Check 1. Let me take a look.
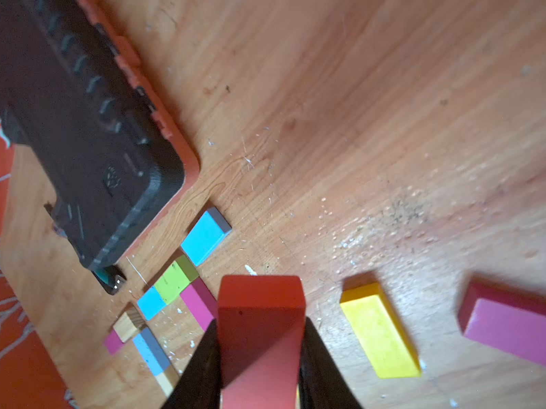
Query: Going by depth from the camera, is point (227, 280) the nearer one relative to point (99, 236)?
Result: yep
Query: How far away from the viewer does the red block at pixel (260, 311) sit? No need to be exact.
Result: approximately 73 mm
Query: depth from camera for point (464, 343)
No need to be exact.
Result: approximately 164 mm
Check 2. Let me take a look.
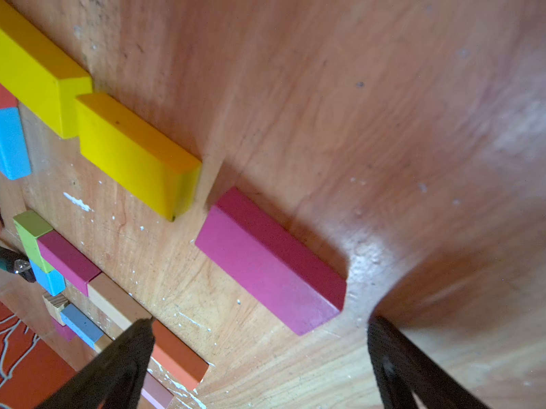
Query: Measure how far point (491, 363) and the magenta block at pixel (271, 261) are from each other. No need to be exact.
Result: approximately 87 mm
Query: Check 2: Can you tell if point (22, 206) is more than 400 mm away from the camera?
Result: nope
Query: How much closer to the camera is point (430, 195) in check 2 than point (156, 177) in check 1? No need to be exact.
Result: 108 mm
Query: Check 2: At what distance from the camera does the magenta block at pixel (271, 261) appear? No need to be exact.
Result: approximately 88 mm
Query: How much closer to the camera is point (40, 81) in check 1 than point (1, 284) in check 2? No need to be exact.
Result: 273 mm
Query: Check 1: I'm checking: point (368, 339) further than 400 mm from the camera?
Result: nope
